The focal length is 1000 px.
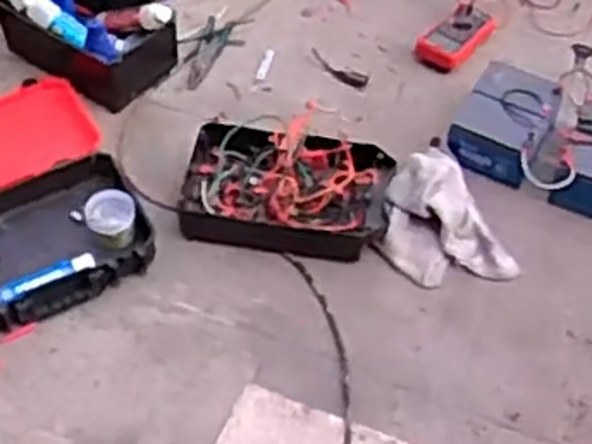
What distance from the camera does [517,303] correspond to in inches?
63.56

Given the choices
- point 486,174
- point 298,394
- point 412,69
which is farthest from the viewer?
point 412,69

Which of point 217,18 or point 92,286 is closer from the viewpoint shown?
point 92,286

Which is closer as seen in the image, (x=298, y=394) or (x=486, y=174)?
(x=298, y=394)

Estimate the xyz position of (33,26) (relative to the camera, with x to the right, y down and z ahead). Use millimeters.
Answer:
(-479, -357, 1808)

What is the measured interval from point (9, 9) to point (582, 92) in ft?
3.471

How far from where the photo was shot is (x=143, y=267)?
1610mm

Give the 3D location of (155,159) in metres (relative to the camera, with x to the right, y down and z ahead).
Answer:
(-0.255, -0.115, 1.808)

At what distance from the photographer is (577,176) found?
166.9 cm

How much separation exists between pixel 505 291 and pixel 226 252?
1.506 feet

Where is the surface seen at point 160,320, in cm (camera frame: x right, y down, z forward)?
(-21.3, 15.6, 158.0)

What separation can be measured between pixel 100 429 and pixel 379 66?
0.870 meters

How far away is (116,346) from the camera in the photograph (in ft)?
5.111

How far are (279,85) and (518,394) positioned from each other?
73.8 cm

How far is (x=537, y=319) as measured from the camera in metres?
1.602

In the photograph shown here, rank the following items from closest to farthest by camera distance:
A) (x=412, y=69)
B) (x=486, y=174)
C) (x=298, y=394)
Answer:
1. (x=298, y=394)
2. (x=486, y=174)
3. (x=412, y=69)

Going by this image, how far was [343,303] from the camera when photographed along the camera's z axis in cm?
159.9

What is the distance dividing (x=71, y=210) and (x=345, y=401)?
56.5 cm

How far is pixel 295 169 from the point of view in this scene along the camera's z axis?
66.16 inches

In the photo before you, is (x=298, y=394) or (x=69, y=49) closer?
(x=298, y=394)

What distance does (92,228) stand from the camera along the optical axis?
65.50 inches

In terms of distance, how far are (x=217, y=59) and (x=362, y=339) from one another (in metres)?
0.656

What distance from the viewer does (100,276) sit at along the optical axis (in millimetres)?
1571
